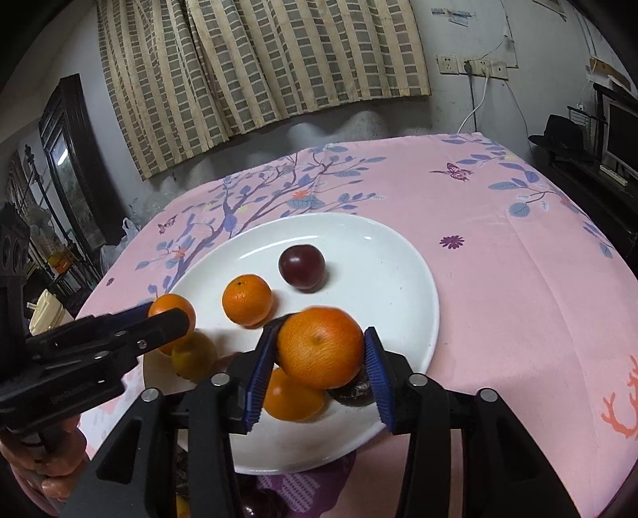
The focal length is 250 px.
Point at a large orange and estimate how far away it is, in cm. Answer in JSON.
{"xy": [321, 346], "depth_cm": 10.4}
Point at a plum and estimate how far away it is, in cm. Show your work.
Location: (301, 265)
Opposite edges: (278, 267), (325, 267)
Apparent size = 325 − 278 = 47 px
Real size ≈ 4.1 cm
Depth = focal length × real size ÷ apparent size = 250 × 4.1 ÷ 47 = 21.8 cm
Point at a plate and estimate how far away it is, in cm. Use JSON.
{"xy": [378, 279], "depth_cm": 21.0}
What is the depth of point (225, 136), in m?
0.774
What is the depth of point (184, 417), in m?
0.062
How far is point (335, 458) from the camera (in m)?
0.094
